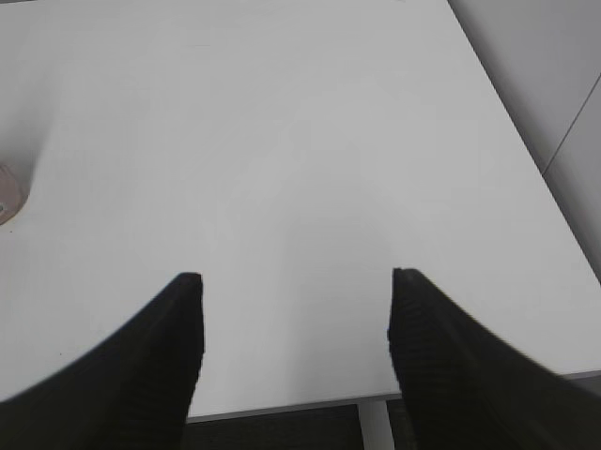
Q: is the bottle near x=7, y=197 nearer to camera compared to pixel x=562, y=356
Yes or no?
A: no
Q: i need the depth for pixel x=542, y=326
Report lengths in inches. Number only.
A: 13.8
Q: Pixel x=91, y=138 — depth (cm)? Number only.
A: 46.4
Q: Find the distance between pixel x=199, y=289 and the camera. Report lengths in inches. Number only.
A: 4.5
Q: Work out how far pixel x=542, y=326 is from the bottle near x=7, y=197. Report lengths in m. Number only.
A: 0.448
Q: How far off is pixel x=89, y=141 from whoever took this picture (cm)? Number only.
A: 46.3
